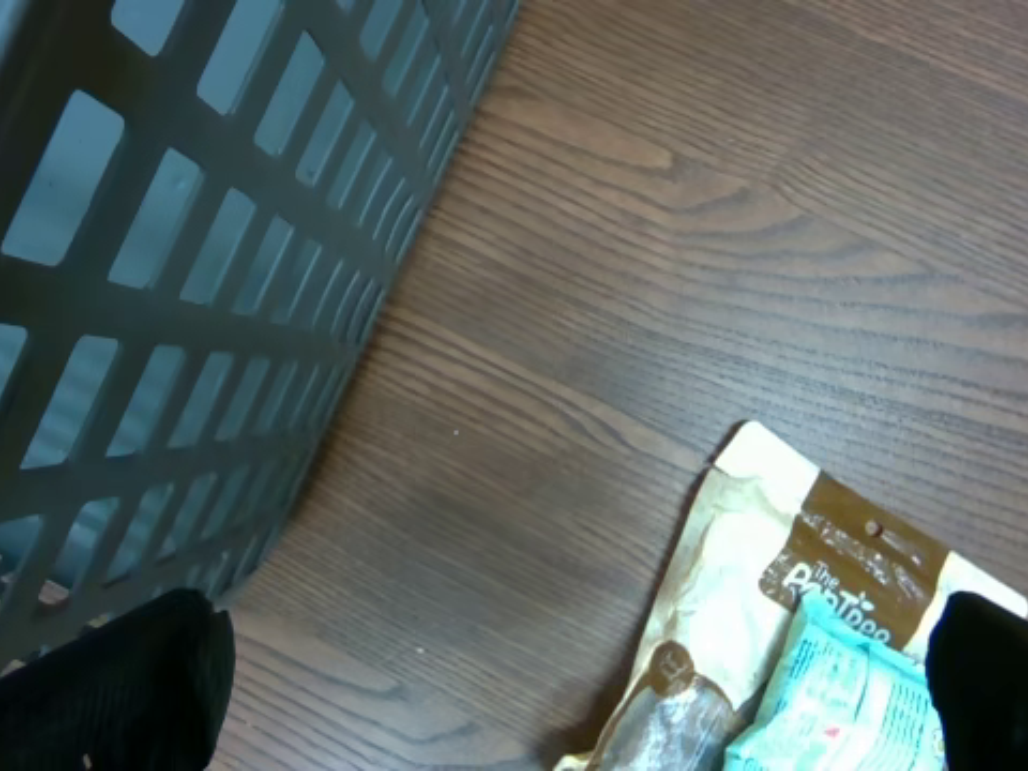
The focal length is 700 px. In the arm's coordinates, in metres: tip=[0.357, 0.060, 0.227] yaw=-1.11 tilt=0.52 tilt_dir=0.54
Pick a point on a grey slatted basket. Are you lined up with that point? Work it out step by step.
Grey slatted basket: pixel (170, 414)
Going straight down, the gripper lands at: (575, 490)
Error right in the picture ≈ -0.097 m
Error up in the picture ≈ 0.031 m
Picture right, in the arm's axes = (cos(yaw), sin(yaw)) = (cos(-1.11), sin(-1.11)) = (0.445, -0.896)
Picture up, in the arm's axes = (-sin(yaw), cos(yaw)) = (0.896, 0.445)
Move = error right · picture right + error up · picture up = -0.097 · (0.445, -0.896) + 0.031 · (0.896, 0.445) = (-0.015, 0.101) m
New position = tip + move = (0.357, 0.060) + (-0.015, 0.101) = (0.342, 0.161) m
Distance to move = √((-0.015)² + 0.101²) = 0.102 m
Lined up (within 0.02 m)? 0.102 ≥ 0.02, so no
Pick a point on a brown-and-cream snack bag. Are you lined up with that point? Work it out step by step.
Brown-and-cream snack bag: pixel (789, 536)
Going straight down, the gripper lands at: (575, 490)
Error right in the picture ≈ 0.096 m
Error up in the picture ≈ -0.018 m
Picture right, in the arm's axes = (cos(yaw), sin(yaw)) = (cos(-1.11), sin(-1.11)) = (0.445, -0.896)
Picture up, in the arm's axes = (-sin(yaw), cos(yaw)) = (0.896, 0.445)
Move = error right · picture right + error up · picture up = 0.096 · (0.445, -0.896) + (-0.018) · (0.896, 0.445) = (0.027, -0.094) m
New position = tip + move = (0.357, 0.060) + (0.027, -0.094) = (0.384, -0.034) m
Distance to move = √(0.027² + (-0.094)²) = 0.098 m
Lined up (within 0.02 m)? 0.098 ≥ 0.02, so no
